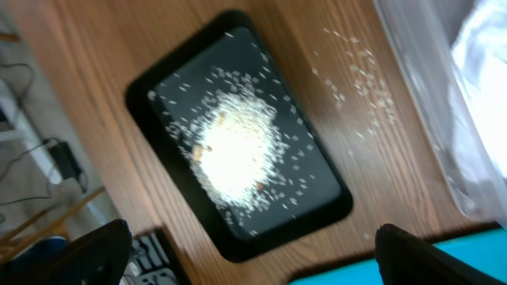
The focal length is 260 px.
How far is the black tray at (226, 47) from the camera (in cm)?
33.5
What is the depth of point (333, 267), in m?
0.357
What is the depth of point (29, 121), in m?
1.470
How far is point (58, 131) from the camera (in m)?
1.443
